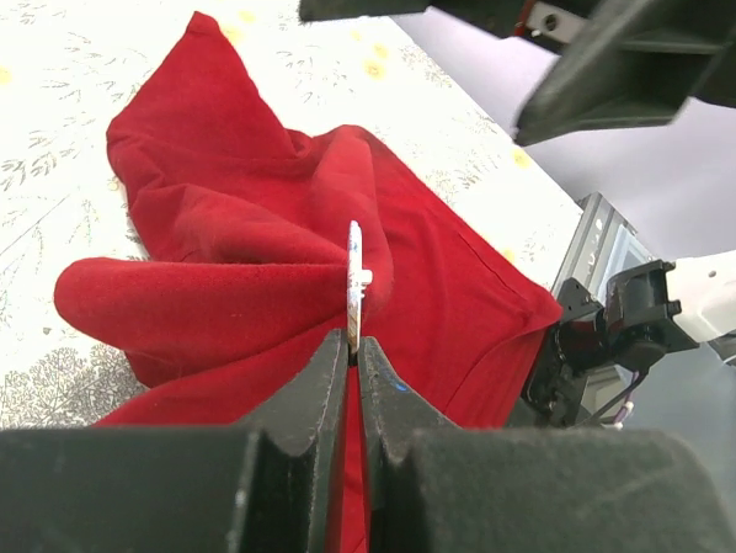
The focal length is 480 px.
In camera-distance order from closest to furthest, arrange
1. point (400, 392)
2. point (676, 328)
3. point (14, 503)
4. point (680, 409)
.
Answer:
point (14, 503) → point (400, 392) → point (676, 328) → point (680, 409)

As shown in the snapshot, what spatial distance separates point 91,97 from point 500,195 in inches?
18.34

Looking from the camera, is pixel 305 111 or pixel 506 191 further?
pixel 506 191

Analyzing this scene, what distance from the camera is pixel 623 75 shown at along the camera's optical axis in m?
0.142

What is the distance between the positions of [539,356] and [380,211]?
23.8 centimetres

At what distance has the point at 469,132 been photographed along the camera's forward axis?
65.1cm

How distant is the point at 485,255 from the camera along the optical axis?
22.19 inches

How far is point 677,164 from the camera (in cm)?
66.2

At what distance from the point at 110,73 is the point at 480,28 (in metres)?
0.364

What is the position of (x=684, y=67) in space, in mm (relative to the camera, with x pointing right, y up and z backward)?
(100, 66, -154)

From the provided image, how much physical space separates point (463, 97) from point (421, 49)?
3.49 inches

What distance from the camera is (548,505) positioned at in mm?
31

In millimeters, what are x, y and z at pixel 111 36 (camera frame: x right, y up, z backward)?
(-237, 222, -440)

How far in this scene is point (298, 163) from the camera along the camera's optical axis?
18.88 inches

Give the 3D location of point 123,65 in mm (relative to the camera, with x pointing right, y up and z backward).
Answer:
(-222, 192, -434)

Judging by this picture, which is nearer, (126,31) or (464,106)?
(126,31)

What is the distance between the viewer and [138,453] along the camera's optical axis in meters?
0.032

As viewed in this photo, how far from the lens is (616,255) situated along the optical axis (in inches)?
27.72

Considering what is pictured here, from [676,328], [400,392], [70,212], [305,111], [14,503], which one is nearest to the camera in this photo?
[14,503]

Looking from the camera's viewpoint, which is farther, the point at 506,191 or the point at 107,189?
the point at 506,191

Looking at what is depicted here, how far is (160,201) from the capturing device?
37.6 cm

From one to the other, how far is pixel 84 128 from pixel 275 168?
16.4cm

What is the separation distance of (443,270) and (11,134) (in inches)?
15.73
